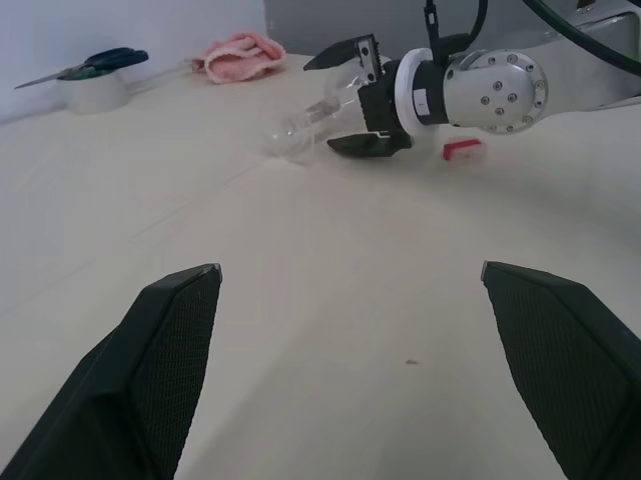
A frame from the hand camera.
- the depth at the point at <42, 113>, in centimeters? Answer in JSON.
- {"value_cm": 58}
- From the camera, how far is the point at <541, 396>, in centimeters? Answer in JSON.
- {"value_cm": 8}
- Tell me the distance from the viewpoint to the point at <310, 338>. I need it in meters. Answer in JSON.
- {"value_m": 0.22}
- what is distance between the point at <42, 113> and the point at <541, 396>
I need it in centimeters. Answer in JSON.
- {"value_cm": 71}
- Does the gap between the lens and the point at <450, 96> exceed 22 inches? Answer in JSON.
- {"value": false}
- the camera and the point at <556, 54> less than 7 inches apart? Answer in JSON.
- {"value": false}
